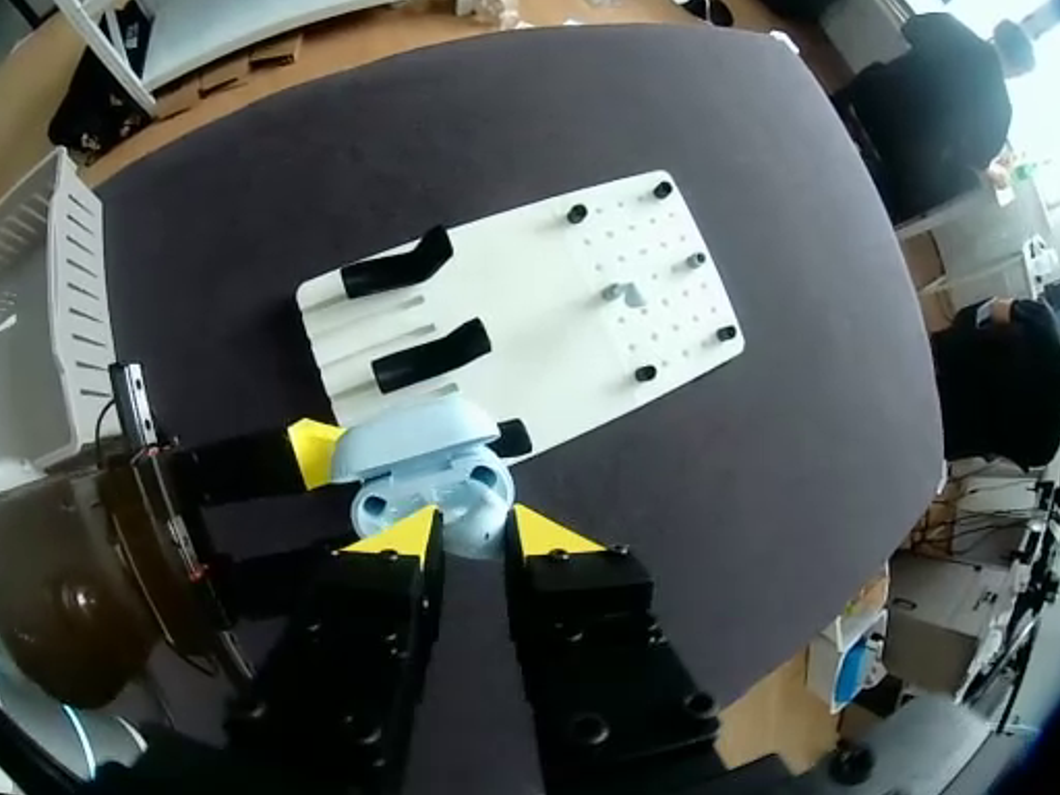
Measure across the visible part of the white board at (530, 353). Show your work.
True span ≈ 15.8 cm
Edge pixels: (483, 221), (563, 442)
Apparent span = √((563 − 483)² + (442 − 221)²) = 235 px
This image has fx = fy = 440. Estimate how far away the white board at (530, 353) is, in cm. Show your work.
Distance from the camera = focal length × true span ÷ apparent span = 440 × 15.8 ÷ 235 = 29.6 cm
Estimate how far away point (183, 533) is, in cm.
12.0
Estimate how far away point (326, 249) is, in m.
0.282
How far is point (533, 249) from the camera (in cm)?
29.1
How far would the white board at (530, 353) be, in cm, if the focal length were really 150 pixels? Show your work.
Distance from the camera = focal length × true span ÷ apparent span = 150 × 15.8 ÷ 235 = 10.1 cm
